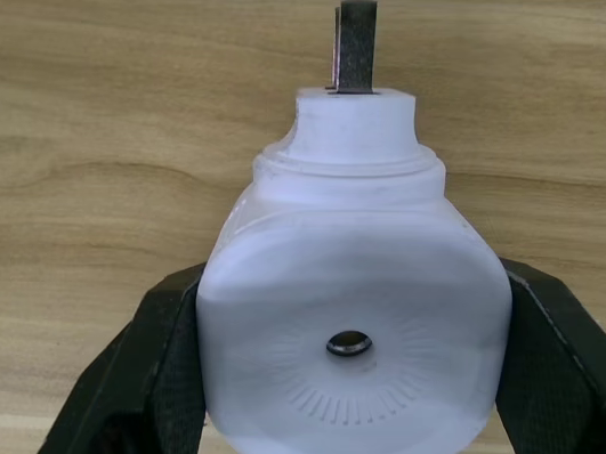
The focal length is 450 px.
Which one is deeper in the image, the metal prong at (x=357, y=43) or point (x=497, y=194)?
Point (x=497, y=194) is more distant.

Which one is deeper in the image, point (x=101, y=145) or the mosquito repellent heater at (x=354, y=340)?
Point (x=101, y=145) is more distant.

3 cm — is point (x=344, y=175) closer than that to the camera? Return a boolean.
False

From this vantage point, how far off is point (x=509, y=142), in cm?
That's 11.2 cm.

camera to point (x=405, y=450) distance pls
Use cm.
Roughly 8.3 cm from the viewpoint.

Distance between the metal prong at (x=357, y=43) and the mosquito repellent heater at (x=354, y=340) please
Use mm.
Approximately 53 mm.

